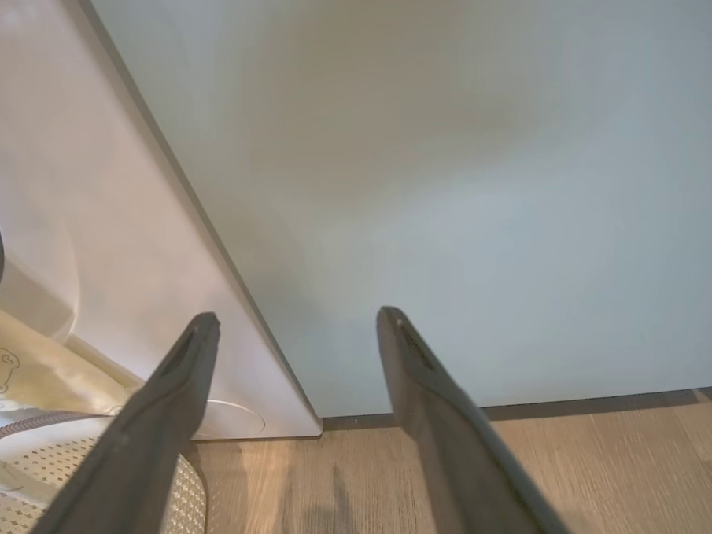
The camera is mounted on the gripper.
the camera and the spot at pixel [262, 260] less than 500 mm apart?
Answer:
yes
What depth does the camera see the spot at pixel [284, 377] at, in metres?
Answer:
Roughly 0.361 m from the viewpoint.
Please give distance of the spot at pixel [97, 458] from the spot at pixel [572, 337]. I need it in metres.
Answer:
0.337 m or so.
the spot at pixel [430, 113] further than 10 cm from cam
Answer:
yes
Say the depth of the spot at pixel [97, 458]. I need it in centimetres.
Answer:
Estimated at 5.7 cm.
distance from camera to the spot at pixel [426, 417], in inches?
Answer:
It's roughly 3.2 in from the lens.
